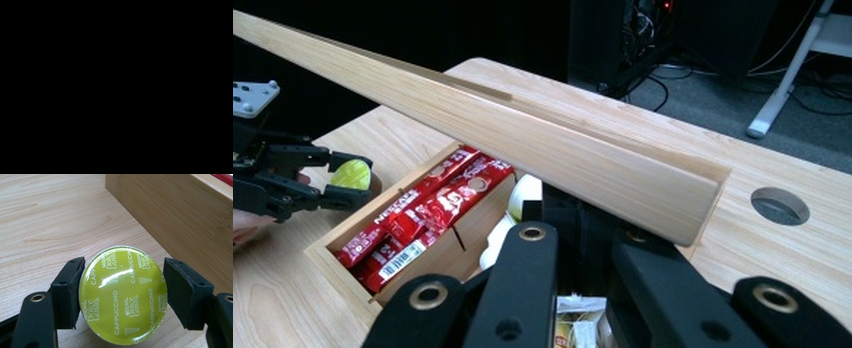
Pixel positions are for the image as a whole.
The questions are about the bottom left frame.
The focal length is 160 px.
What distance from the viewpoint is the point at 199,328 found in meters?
0.069

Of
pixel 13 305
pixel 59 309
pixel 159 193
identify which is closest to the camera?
pixel 59 309

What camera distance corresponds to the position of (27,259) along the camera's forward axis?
0.147 metres

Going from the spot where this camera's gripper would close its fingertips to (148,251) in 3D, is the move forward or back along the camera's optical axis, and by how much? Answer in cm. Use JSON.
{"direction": "forward", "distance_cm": 5.2}

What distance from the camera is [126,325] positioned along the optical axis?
2.85 inches

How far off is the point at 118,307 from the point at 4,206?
19.9 cm

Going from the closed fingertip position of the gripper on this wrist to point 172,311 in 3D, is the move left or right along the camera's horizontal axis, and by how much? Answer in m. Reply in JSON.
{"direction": "right", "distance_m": 0.042}

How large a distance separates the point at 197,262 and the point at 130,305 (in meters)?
0.093

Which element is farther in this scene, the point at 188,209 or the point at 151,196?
the point at 151,196

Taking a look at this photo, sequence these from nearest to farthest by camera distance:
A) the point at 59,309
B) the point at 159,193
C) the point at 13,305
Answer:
1. the point at 59,309
2. the point at 13,305
3. the point at 159,193

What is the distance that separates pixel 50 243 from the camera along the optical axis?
0.160 meters

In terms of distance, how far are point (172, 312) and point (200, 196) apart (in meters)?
0.091

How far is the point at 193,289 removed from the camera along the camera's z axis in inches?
2.58

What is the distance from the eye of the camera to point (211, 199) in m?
0.108

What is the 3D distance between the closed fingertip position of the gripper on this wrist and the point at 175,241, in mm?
69

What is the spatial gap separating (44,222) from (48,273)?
0.069 m

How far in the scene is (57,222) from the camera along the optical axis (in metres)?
0.178

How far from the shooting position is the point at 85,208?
196mm

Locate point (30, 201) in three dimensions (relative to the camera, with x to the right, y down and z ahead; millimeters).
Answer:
(-109, -77, 195)

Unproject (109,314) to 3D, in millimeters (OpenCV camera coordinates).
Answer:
(-3, 24, 71)

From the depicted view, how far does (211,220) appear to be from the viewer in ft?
0.372

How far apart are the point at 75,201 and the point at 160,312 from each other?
0.176 metres

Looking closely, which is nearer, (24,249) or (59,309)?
(59,309)

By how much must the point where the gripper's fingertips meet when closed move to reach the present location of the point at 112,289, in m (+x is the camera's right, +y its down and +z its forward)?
(-0.006, 0.006, -0.041)

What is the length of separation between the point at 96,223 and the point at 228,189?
0.123m

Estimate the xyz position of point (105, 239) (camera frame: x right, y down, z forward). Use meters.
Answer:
(-0.012, -0.023, 0.170)
